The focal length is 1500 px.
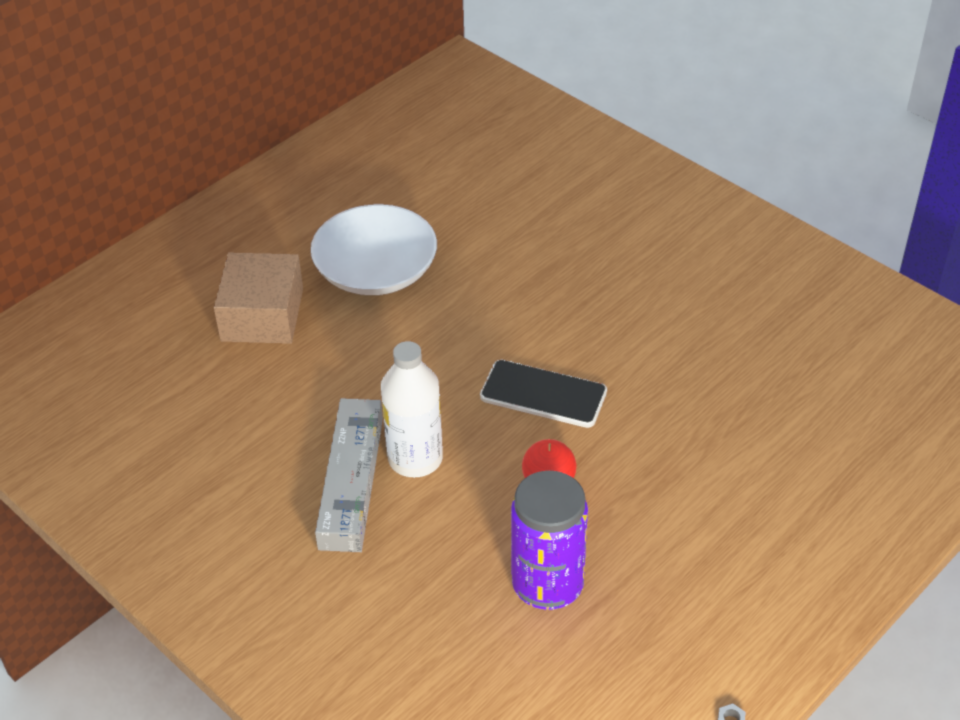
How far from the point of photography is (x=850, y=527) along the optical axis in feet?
5.444

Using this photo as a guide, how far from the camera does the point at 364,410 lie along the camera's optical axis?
5.733 ft

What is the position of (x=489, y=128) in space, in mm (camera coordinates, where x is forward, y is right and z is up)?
(2164, 14, 335)

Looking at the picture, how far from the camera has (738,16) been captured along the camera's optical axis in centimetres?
354.1

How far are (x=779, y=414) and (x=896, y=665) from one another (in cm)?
73.8

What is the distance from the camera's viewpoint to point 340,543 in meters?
1.638

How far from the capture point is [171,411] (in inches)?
70.75

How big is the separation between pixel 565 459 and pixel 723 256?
17.67 inches

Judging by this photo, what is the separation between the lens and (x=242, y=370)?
6.042 feet

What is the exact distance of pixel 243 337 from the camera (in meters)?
1.868

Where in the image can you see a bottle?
(411, 413)

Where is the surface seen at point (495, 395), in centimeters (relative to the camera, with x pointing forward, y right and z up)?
(179.4, 1.9, -4.3)

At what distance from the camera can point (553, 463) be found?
166.2 centimetres

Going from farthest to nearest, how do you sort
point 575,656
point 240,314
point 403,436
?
point 240,314 > point 403,436 > point 575,656

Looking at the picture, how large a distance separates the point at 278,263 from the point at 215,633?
0.512 meters

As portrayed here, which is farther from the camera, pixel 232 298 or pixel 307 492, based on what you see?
pixel 232 298

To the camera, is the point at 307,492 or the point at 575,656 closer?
the point at 575,656

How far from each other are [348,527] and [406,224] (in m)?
0.509
